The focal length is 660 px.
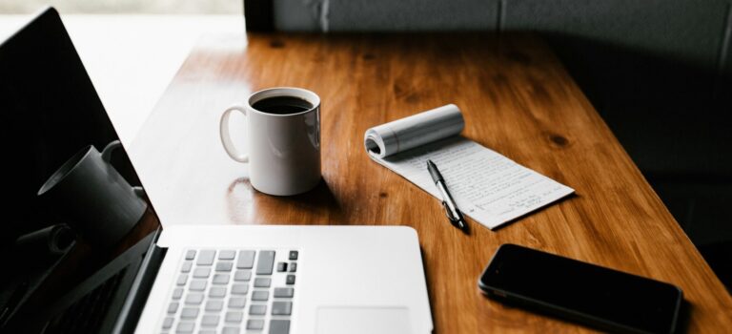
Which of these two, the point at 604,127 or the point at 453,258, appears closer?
the point at 453,258

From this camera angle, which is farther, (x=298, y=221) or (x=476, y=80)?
(x=476, y=80)

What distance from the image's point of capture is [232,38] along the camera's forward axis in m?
1.43

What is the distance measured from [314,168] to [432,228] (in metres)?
0.17

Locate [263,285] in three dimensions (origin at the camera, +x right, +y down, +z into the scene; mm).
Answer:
(-100, 116, 645)

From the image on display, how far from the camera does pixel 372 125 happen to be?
1032 millimetres

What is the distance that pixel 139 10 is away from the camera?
1713 millimetres

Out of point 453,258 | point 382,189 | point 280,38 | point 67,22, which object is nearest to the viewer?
point 453,258

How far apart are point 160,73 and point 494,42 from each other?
2.87 ft

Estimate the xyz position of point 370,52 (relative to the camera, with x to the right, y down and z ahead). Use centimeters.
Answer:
(1, -24, 137)

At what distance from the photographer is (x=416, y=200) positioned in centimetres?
83

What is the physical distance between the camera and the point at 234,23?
5.69 feet

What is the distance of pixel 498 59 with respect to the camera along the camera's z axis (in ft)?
4.37

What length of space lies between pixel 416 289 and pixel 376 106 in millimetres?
497

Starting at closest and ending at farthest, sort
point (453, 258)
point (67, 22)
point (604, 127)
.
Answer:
point (453, 258) < point (604, 127) < point (67, 22)

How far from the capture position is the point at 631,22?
152 centimetres

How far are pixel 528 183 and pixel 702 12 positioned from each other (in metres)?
0.92

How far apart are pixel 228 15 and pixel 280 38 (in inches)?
13.3

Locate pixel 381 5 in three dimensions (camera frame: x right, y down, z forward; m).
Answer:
(0.04, -0.37, 1.50)

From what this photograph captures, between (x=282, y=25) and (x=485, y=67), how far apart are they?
497 millimetres

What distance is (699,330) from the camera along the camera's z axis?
0.61 metres

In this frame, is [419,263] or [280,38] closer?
[419,263]

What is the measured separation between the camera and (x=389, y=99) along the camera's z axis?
1128 mm
